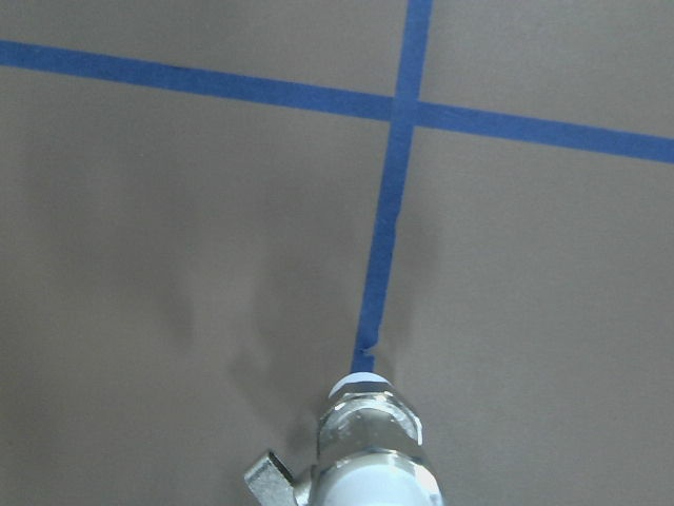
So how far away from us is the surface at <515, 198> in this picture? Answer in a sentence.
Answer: The surface at <515, 198> sits 8.3 inches from the camera.
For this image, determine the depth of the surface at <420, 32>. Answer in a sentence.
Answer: The surface at <420, 32> sits 7.9 inches from the camera.
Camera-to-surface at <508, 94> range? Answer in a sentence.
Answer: Measured from the camera, the surface at <508, 94> is 8.0 inches away.
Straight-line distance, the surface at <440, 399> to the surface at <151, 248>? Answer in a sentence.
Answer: The surface at <440, 399> and the surface at <151, 248> sit about 5.7 inches from each other.
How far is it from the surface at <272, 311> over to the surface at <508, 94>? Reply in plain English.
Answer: Straight-line distance, the surface at <272, 311> to the surface at <508, 94>: 5.4 inches.
